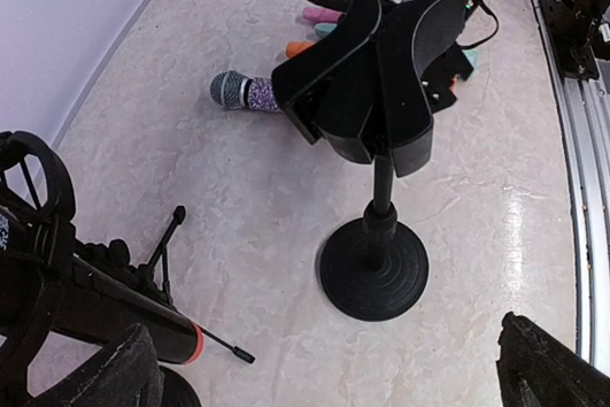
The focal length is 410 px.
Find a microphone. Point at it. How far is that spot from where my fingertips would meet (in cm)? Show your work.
Where the fingertips would meet: pixel (327, 347), depth ≈ 9.4 cm
Microphone: pixel (233, 91), depth ≈ 48.8 cm
Forward = object depth − fingertip depth = 48.8 − 9.4 = 39.4 cm
Right of the fingertips ≈ -11.0 cm
Down from the fingertips ≈ -11.9 cm
Total distance = √(forward² + right² + down²) = √(39.4² + (-11.0)² + (-11.9)²) = 42.6 cm
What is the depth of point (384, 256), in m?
0.370
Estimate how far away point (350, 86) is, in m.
0.124
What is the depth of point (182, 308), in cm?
38.9
